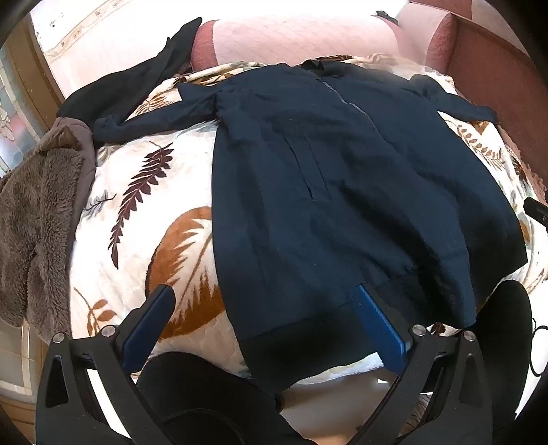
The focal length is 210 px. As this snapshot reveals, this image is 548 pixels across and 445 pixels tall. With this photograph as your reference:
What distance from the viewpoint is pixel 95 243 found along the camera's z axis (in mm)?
201

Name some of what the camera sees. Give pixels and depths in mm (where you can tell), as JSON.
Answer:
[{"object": "dark navy zip-front jacket", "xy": [343, 192], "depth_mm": 190}, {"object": "pale wall", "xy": [103, 41]}]

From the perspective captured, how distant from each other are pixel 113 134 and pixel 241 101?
26.2 cm

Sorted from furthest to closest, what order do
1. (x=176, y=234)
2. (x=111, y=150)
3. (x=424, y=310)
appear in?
(x=111, y=150)
(x=176, y=234)
(x=424, y=310)

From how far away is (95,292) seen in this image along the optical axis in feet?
0.564

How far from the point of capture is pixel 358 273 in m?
0.151

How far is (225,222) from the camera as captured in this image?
19.2 centimetres

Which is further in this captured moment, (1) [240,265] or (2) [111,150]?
(2) [111,150]

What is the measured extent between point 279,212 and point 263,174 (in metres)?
0.045

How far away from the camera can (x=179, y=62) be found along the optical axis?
0.461 metres

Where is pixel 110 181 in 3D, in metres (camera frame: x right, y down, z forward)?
(-0.242, -0.068, 0.254)

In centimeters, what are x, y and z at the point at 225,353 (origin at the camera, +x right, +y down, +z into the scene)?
(-3.7, 11.2, 15.7)

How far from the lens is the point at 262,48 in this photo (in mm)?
450

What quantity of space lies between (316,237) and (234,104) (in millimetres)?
236

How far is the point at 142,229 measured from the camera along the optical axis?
202mm

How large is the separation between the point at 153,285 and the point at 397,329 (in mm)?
194

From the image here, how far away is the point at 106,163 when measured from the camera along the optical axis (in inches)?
11.11

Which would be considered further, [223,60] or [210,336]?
[223,60]
